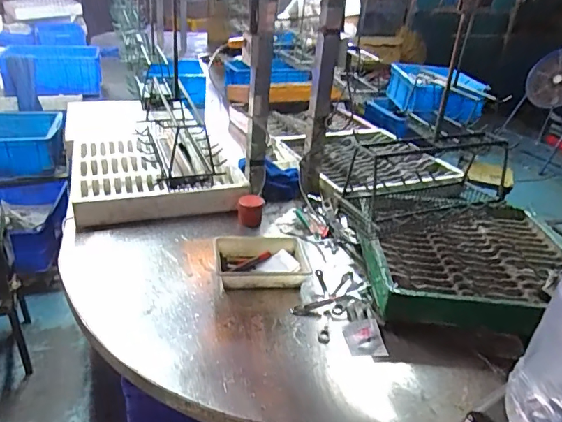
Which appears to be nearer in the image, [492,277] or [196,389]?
[196,389]

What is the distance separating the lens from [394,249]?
1232mm

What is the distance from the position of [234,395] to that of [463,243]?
769 millimetres

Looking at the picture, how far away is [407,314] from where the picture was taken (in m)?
1.06

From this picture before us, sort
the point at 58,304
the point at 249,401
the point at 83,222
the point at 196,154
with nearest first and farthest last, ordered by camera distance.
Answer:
the point at 249,401 → the point at 196,154 → the point at 83,222 → the point at 58,304

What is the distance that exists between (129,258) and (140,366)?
14.85 inches

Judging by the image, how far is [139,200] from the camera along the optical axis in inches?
53.26

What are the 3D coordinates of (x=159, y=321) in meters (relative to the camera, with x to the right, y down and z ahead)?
(-0.271, 0.246, 1.019)

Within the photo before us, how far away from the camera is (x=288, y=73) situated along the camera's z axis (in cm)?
259.8

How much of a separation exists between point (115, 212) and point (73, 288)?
11.93 inches

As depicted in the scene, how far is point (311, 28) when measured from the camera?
2388 millimetres

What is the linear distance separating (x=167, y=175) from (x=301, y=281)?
429 mm

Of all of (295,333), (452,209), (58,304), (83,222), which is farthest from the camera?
(58,304)

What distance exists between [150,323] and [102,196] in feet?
1.63

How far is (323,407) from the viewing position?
86.2 centimetres

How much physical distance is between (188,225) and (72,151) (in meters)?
0.60

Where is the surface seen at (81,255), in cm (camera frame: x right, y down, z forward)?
(-53.8, 11.9, 121.7)

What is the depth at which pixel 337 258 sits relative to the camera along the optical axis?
4.309 feet

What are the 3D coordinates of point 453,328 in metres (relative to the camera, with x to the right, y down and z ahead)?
(0.377, 0.258, 1.048)

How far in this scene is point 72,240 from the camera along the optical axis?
1268 mm

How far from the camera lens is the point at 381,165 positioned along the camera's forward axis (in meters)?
1.72

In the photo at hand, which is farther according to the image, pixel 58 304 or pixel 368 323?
pixel 58 304

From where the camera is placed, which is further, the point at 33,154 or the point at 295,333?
the point at 33,154
